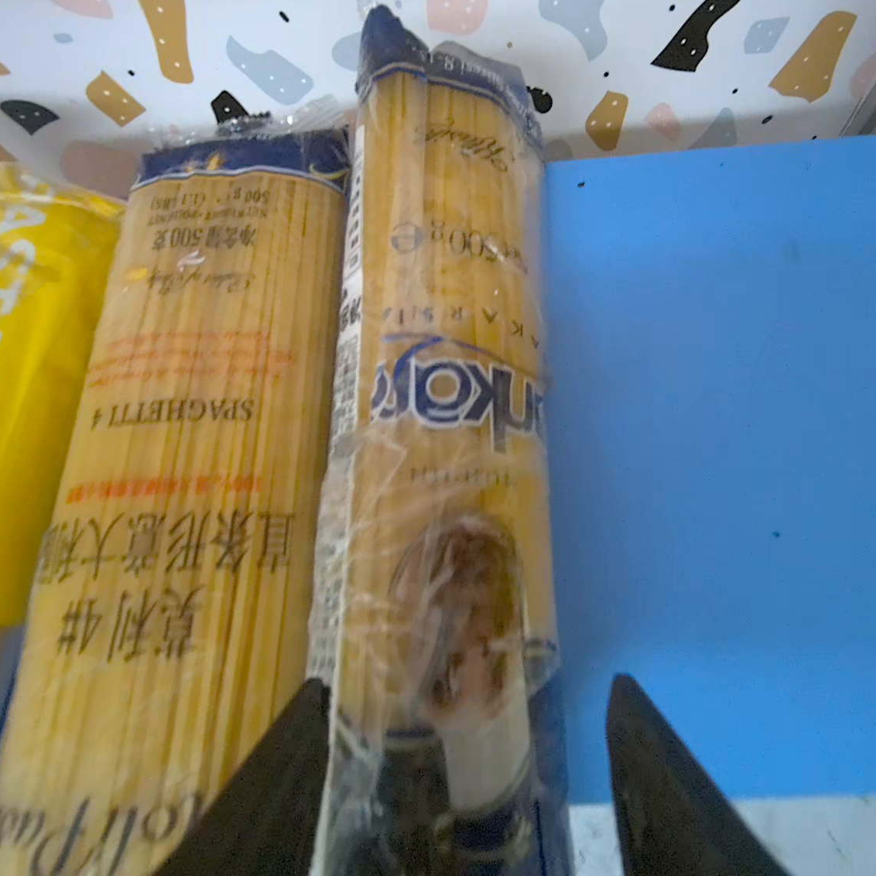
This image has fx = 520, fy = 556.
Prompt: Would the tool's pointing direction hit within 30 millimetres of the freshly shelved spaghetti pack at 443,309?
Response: No.

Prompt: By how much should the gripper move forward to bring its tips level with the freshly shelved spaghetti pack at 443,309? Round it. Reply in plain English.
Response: Along where the gripper points, the separation between its tips and the freshly shelved spaghetti pack at 443,309 is 0.08 metres.

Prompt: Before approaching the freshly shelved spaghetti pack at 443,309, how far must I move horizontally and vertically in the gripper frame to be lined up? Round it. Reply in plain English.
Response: In the end effector's frame, pointing the fingers straight at the freshly shelved spaghetti pack at 443,309 calls for a shift of 0.01 metres left and 0.05 metres up.

